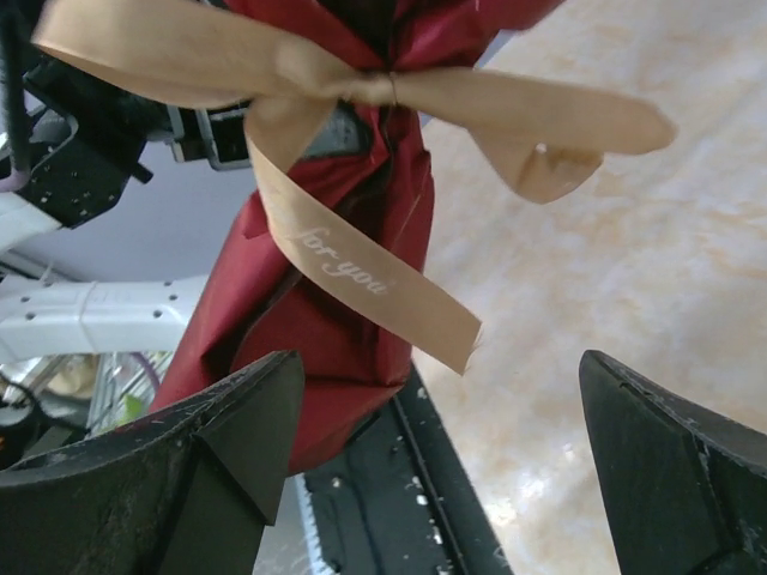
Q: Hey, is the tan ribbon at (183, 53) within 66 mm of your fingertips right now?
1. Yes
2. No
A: 2
